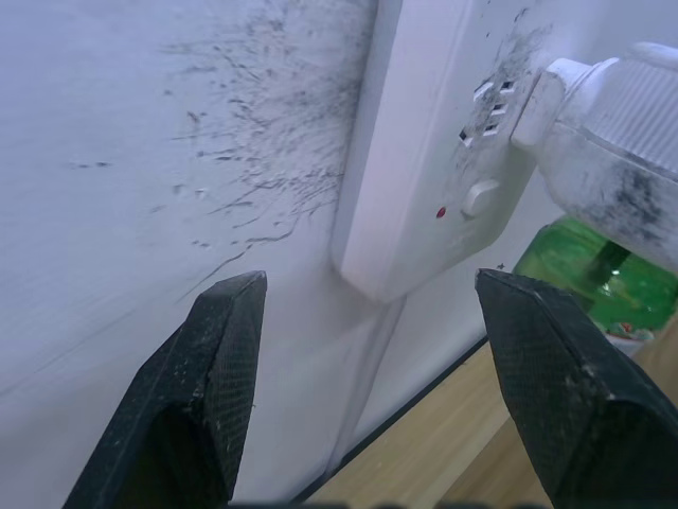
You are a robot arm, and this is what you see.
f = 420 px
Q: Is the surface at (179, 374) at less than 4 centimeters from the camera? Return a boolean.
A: False
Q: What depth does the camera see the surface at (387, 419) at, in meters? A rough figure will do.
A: Around 0.32 meters
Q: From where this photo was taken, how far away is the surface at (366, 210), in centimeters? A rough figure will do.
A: Around 12 centimeters
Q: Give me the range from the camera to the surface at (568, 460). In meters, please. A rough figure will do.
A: Around 0.06 meters
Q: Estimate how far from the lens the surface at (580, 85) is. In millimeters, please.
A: Around 110 millimeters
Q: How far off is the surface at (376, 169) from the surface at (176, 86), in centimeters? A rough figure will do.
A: Around 5 centimeters
